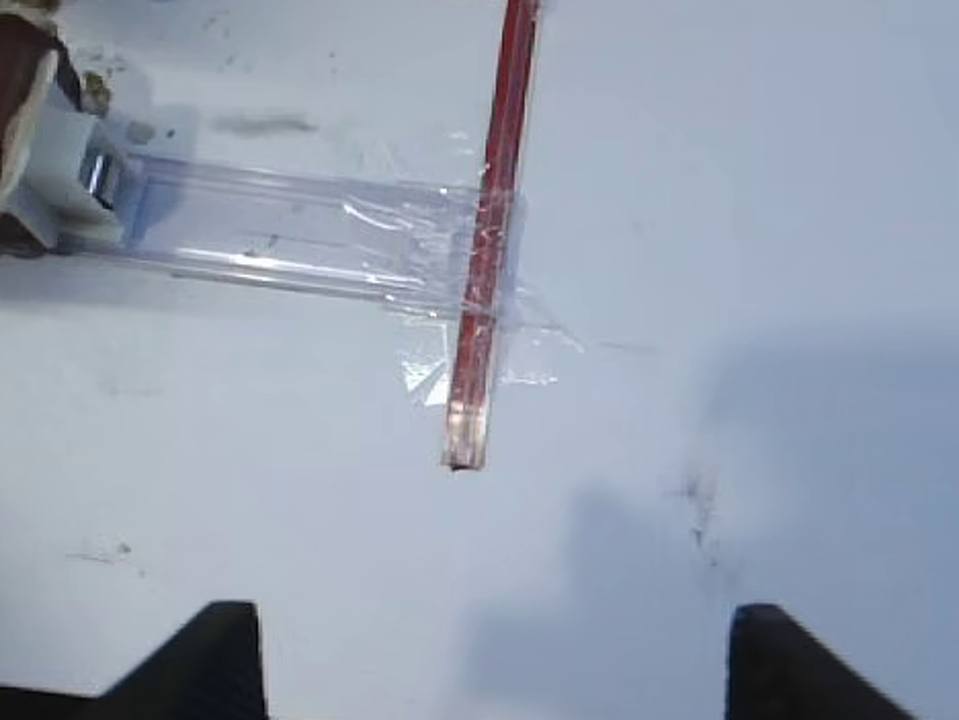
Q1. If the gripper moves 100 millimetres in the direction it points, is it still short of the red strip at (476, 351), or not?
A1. Yes

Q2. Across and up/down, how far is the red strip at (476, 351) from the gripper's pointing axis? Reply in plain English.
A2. To line the gripper up with the red strip at (476, 351) in its own frame, it should move 5 millimetres left and 22 millimetres down.

